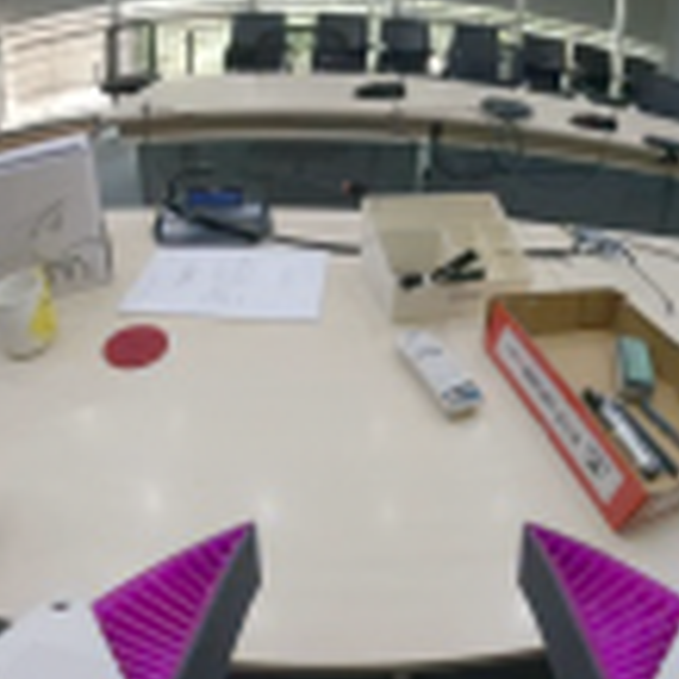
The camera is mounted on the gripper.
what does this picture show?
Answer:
it shows a gripper's view of a pale meeting room table with boxes, paper and a few small items on it.
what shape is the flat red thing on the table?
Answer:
it's round, like a flat disc.
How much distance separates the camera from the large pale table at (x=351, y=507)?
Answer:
approx. 19.6 inches
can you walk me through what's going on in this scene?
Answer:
a gripper with two magenta ridged fingers is held over a pale table in what looks like a meeting room. on the table there are a couple of open boxes, a white remote-like device, a sheet of paper, a red disc and a cup. behind it there's another long table with a row of dark chairs.
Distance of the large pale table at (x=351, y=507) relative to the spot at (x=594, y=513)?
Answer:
approx. 9.7 inches
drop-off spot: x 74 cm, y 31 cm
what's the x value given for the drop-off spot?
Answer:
74 cm
